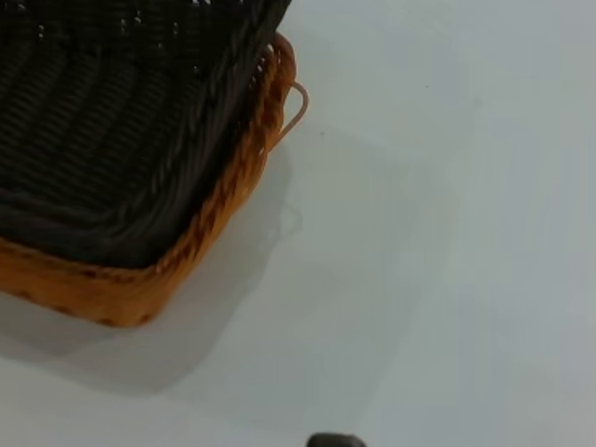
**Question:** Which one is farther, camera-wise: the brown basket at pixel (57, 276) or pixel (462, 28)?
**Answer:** pixel (462, 28)

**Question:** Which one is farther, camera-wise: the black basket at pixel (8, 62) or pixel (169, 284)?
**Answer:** black basket at pixel (8, 62)

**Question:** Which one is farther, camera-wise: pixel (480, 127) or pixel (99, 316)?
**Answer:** pixel (480, 127)

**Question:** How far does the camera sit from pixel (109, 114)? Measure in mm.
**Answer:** 575

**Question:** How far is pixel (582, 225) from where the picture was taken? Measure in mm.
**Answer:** 593

